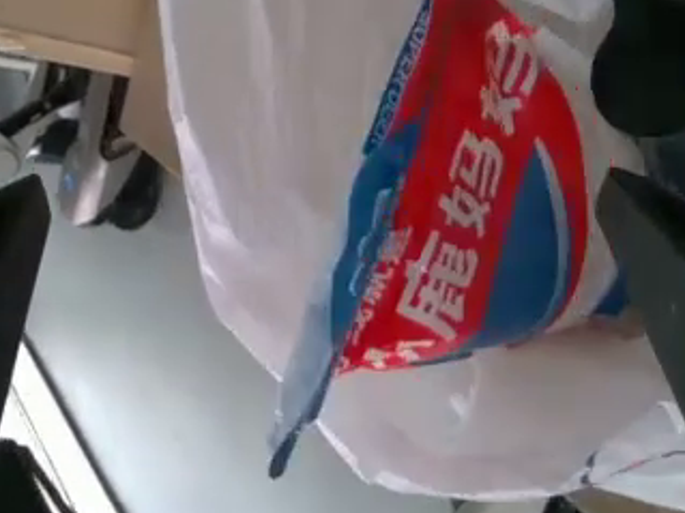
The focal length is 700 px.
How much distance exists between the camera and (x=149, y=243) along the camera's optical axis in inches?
78.98

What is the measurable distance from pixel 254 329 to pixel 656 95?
182 millimetres

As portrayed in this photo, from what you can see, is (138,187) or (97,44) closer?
(97,44)

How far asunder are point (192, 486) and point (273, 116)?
158.3 cm

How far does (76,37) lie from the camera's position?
581 millimetres

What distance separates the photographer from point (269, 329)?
0.290m

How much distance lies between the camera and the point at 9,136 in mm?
1756

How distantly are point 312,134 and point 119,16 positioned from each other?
35.7 cm

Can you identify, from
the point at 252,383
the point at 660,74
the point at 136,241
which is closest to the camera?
the point at 660,74

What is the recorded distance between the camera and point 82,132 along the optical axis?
5.715ft

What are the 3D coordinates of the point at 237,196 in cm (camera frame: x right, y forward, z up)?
(-4.7, 30.7, 2.7)

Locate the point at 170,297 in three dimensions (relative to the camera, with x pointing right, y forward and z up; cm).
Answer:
(-47.2, 189.4, -11.2)

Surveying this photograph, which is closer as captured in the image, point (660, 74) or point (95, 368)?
point (660, 74)

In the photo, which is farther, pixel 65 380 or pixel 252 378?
pixel 65 380

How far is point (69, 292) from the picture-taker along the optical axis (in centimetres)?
234.3

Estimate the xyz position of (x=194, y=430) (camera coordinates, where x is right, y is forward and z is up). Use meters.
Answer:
(-0.374, 1.750, -0.437)

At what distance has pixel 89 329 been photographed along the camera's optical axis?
221.2 centimetres

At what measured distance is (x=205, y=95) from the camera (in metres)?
0.297

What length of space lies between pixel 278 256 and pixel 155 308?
171.9 centimetres

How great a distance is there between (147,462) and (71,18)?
1550 millimetres

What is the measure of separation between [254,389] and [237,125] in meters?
1.358

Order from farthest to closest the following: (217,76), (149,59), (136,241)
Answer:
(136,241)
(149,59)
(217,76)

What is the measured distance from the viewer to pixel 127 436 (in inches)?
77.81
